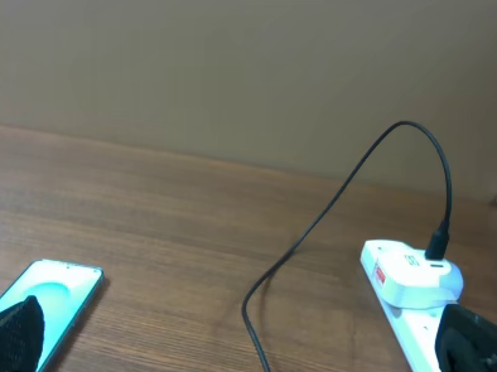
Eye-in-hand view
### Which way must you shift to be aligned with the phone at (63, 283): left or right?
Left, no doubt.

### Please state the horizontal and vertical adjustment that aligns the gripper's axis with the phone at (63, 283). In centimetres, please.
Go 15 centimetres to the left and 16 centimetres down.

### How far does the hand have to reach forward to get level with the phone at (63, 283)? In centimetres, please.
20 centimetres ahead.

